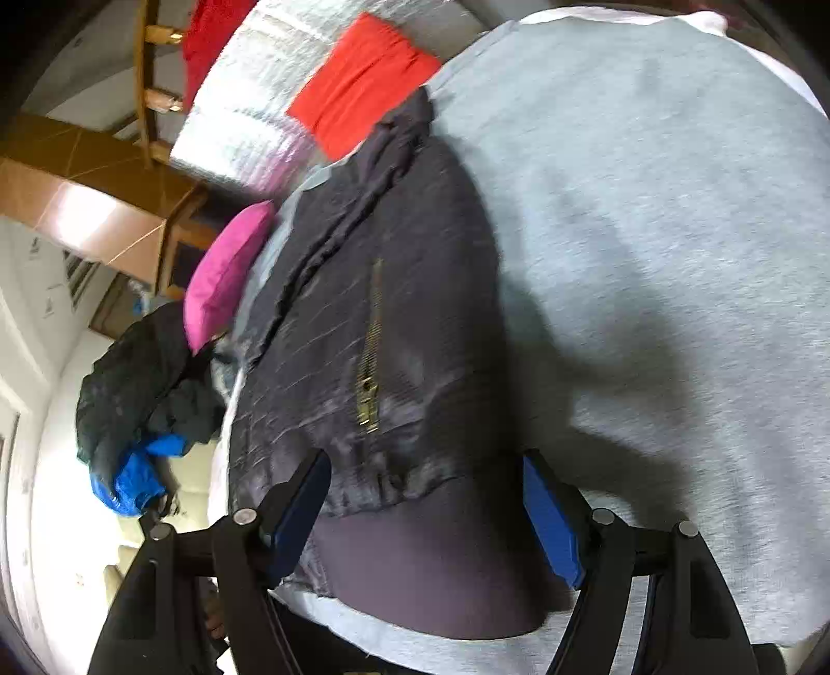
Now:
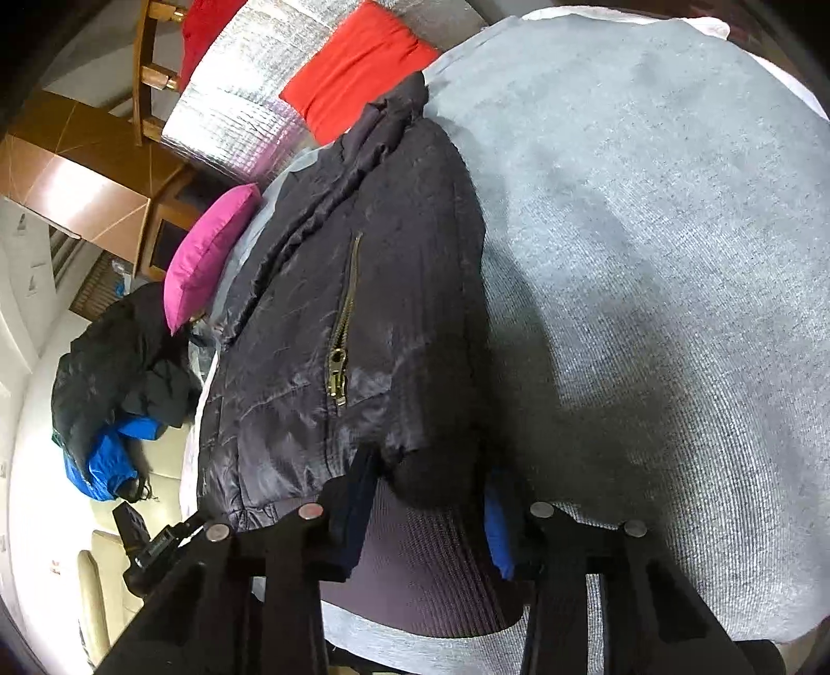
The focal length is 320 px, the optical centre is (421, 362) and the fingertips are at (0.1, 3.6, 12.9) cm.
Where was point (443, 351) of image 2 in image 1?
[473, 385]
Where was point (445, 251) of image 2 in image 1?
[466, 283]
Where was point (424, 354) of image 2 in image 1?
[457, 388]
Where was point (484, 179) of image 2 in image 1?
[497, 204]
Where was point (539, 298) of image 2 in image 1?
[555, 331]
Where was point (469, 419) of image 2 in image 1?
[497, 447]
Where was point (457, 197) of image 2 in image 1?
[474, 226]
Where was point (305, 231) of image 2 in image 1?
[324, 253]
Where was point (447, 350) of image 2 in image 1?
[477, 384]
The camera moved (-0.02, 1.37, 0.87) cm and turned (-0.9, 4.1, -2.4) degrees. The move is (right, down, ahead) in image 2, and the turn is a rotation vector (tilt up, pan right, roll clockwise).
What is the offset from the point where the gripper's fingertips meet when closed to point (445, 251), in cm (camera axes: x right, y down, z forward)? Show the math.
In image 1: (466, 283)
Lens distortion: too large to triangulate
Depth ≈ 15.1 cm
Right of the camera ≈ 1.2 cm
Down from the camera ≈ -5.5 cm
From the fingertips = (right, down, depth) - fingertips = (1.2, -5.5, 15.1) - (0.1, 3.6, 12.9) = (1.1, -9.1, 2.2) cm
Would closing now pinch that exact spot? no
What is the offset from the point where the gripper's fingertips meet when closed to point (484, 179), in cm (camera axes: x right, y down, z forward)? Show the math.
In image 1: (497, 204)
Lens distortion: too large to triangulate
Depth ≈ 17.8 cm
Right of the camera ≈ 4.0 cm
Down from the camera ≈ -11.7 cm
From the fingertips = (right, down, depth) - fingertips = (4.0, -11.7, 17.8) - (0.1, 3.6, 12.9) = (3.9, -15.3, 4.9) cm
Would closing now pinch that exact spot? no
